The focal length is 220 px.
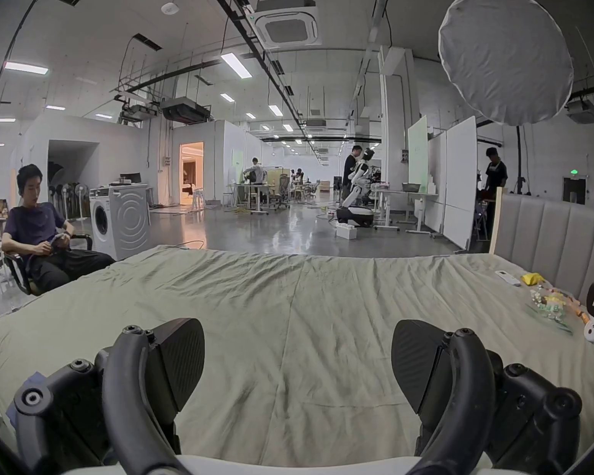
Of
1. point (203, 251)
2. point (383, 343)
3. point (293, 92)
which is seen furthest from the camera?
point (293, 92)

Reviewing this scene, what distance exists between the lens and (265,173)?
628.7cm

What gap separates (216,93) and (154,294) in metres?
7.74

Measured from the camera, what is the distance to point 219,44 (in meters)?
3.38

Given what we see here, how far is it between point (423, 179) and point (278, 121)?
572.8cm

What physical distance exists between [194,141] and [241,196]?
2639 millimetres

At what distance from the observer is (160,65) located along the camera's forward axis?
393.1cm

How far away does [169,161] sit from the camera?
648.7cm

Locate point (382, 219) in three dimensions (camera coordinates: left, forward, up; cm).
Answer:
(-174.3, 421.8, 34.6)

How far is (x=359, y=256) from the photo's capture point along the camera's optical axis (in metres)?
2.50

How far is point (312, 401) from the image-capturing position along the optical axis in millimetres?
302

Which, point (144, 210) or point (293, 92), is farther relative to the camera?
point (293, 92)

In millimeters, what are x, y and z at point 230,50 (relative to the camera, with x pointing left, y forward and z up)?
(1509, 3514, 4153)

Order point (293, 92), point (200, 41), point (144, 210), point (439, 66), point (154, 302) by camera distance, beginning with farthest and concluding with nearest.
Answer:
point (293, 92), point (439, 66), point (200, 41), point (144, 210), point (154, 302)

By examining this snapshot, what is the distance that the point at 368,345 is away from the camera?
1.427 ft

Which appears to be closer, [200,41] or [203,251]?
[203,251]

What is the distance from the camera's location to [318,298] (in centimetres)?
65.3

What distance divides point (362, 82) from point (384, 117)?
1.62m

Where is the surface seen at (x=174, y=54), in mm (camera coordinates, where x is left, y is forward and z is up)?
(3176, 3616, 4580)

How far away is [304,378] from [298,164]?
7209 millimetres

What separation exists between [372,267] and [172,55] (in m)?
6.53

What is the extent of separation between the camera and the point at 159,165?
603.3 centimetres

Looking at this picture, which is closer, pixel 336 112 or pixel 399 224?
pixel 399 224
